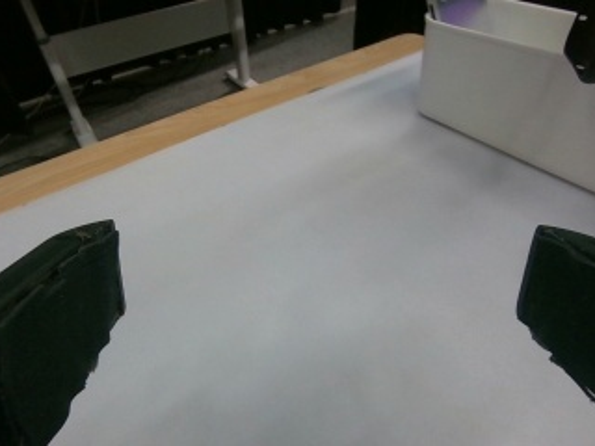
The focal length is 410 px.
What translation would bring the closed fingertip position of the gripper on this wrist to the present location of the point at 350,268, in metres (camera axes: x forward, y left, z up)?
(0.163, -0.030, -0.023)

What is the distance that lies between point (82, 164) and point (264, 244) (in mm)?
244

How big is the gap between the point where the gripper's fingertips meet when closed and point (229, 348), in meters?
0.145

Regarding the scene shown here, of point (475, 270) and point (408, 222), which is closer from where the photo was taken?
point (475, 270)

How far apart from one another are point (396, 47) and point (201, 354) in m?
0.549

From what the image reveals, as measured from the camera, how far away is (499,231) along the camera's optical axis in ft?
0.979

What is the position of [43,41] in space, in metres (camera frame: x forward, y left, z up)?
(1.327, 0.860, 0.614)

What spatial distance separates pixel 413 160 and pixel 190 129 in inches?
9.83

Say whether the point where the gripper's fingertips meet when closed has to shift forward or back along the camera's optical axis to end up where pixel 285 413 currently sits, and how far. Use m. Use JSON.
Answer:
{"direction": "forward", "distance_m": 0.093}

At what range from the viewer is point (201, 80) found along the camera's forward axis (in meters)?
1.986

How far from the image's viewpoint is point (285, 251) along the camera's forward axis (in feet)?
0.950

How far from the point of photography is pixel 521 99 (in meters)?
0.328

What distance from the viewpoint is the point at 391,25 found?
1.379 m

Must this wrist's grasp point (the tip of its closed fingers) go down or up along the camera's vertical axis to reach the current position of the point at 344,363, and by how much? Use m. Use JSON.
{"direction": "down", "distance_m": 0.071}

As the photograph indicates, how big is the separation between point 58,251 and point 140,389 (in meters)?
0.174

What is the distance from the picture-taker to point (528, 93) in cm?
32.1

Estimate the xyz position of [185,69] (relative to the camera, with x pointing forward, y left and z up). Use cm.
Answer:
(208.2, 58.8, 80.0)

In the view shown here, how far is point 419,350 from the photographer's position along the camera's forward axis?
9.13 inches

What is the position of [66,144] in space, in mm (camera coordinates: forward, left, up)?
(1597, 940, 321)

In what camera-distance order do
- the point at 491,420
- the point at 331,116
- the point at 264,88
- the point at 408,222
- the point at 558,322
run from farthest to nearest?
the point at 264,88
the point at 331,116
the point at 408,222
the point at 491,420
the point at 558,322

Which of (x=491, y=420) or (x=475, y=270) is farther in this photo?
(x=475, y=270)

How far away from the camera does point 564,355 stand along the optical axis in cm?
8.2

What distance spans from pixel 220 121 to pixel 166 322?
286 mm

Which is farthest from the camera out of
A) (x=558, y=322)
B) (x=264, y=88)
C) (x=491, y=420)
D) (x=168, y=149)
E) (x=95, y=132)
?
(x=95, y=132)

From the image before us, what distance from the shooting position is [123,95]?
6.196 feet

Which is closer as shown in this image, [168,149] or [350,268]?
[350,268]

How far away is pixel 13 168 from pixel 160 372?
1.632 meters
